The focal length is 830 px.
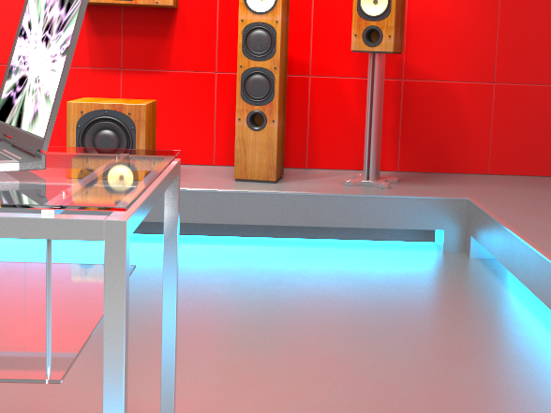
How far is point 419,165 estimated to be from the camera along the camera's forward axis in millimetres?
4489

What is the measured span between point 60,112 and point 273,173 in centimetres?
128

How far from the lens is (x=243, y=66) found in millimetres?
3885

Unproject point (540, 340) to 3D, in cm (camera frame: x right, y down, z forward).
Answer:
(84, 42, 262)

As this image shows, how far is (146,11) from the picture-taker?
4.34m

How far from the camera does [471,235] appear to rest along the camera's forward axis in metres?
3.64

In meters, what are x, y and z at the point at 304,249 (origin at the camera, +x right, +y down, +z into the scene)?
(0.13, 0.19, 3.73)

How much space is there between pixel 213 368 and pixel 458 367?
69 cm

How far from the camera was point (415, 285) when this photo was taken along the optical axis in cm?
321

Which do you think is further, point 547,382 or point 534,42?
point 534,42

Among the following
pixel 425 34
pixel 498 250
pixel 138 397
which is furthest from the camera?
pixel 425 34

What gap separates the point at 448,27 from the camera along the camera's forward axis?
435 cm

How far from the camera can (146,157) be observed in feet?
4.54

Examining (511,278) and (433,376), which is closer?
(433,376)

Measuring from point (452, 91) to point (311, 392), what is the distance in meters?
2.63

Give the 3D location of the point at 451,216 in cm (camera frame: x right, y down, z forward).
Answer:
(79, 5, 374)

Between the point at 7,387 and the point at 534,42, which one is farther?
the point at 534,42

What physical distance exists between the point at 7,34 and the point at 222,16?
1128mm

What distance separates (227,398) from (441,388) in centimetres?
57

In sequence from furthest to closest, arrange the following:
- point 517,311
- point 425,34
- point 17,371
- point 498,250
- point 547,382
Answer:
point 425,34 → point 498,250 → point 517,311 → point 547,382 → point 17,371

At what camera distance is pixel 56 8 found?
1.27 m

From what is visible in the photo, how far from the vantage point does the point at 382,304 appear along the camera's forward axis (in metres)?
2.95

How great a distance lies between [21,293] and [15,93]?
323 mm
